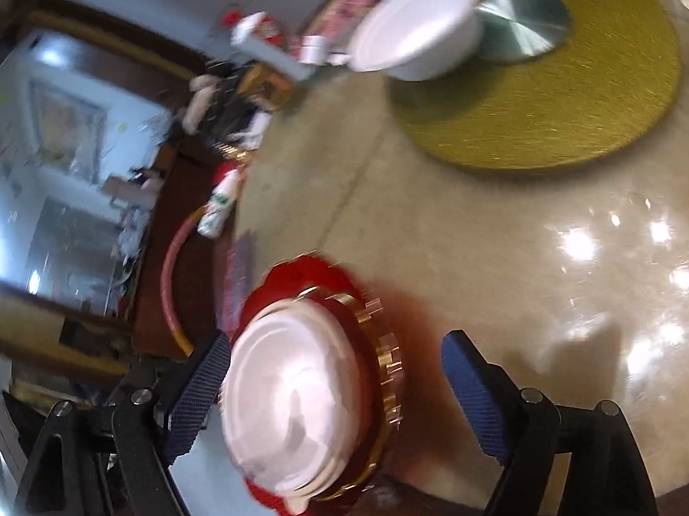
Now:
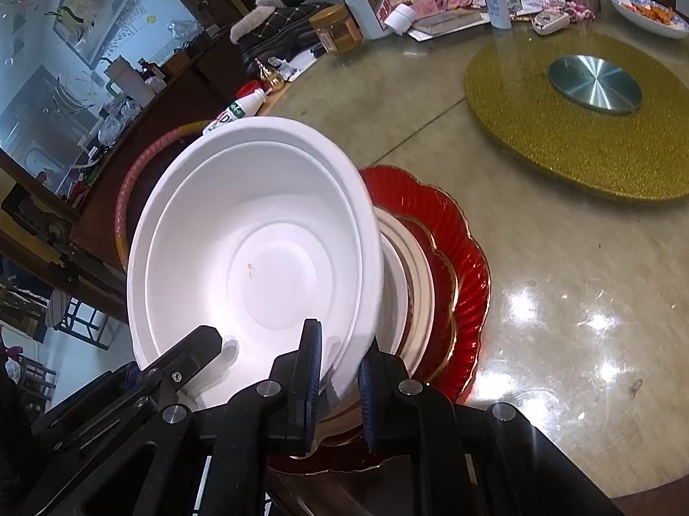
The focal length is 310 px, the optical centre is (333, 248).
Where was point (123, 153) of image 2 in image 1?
[151, 257]
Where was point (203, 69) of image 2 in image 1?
[188, 153]
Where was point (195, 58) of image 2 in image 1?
[177, 147]
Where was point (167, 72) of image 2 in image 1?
[159, 170]
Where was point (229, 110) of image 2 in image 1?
[213, 200]
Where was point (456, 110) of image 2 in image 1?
[389, 130]
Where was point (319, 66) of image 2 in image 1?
[273, 124]
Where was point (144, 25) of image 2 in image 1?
[119, 136]
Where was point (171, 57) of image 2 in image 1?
[157, 154]
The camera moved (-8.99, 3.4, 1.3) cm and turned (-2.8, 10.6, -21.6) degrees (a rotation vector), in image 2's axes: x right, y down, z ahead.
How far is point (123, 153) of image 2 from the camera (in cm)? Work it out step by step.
Match in image 1: (151, 257)
Lens distortion: too large to triangulate
Depth ~ 93.1 cm
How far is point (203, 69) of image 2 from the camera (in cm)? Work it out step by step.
Match in image 1: (188, 153)
Lens distortion: too large to triangulate
Depth ~ 113.6 cm
